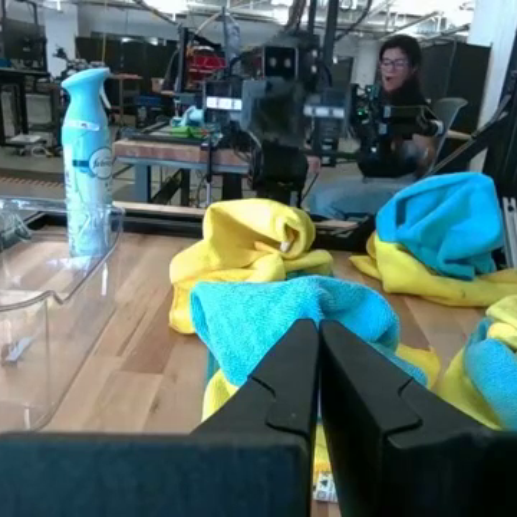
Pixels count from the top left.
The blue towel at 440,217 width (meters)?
Maybe 0.162 meters.
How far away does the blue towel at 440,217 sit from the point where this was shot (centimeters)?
That's 61.1 centimeters.
